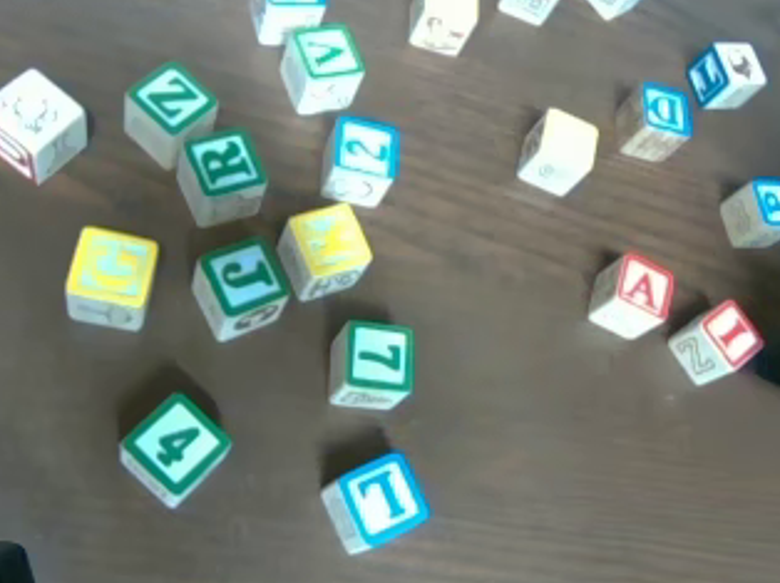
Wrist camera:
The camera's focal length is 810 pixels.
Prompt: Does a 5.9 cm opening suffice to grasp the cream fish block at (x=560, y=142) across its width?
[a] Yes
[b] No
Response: a

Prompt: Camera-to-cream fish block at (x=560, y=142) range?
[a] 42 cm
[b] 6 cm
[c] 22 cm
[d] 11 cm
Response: a

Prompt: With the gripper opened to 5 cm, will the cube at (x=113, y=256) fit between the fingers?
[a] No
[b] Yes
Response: b

